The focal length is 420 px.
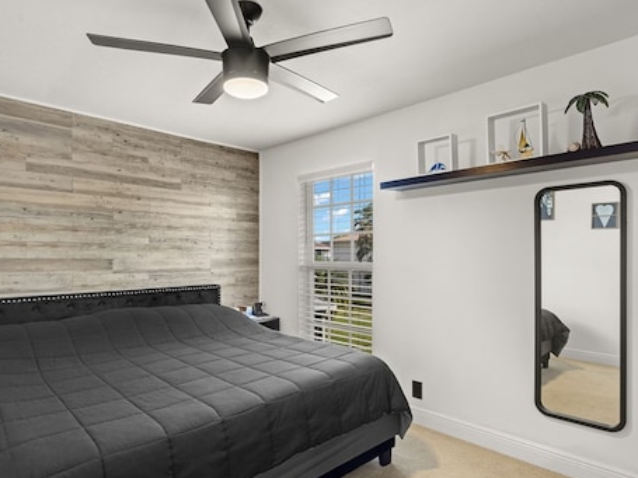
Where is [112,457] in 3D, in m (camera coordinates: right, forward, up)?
(-0.75, 1.46, -0.80)

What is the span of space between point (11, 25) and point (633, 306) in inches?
148

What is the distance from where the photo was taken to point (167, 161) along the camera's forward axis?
404cm

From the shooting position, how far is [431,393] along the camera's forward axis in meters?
3.32

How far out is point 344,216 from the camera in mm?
4154

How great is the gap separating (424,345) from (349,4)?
248cm

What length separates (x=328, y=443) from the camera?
7.47 ft

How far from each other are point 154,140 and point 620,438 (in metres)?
4.19

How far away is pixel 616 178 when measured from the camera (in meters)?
2.54

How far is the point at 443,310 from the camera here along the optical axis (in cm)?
329

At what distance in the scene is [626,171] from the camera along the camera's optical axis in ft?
8.24

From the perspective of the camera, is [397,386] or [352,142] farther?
[352,142]

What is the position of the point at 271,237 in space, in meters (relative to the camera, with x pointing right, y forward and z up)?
(-0.55, 4.70, 0.01)

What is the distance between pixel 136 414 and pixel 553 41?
2978 mm

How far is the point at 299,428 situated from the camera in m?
2.07

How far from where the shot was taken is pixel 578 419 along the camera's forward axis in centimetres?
262

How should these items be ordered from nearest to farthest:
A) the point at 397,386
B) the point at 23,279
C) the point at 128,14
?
the point at 128,14 < the point at 397,386 < the point at 23,279

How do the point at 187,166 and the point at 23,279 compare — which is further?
the point at 187,166

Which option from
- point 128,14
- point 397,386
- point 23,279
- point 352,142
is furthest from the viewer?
point 352,142

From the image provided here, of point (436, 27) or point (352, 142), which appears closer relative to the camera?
point (436, 27)

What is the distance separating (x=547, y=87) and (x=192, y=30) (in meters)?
2.24

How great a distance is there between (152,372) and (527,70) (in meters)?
3.08

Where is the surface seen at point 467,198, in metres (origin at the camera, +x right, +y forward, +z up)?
(1.10, 3.18, 0.30)
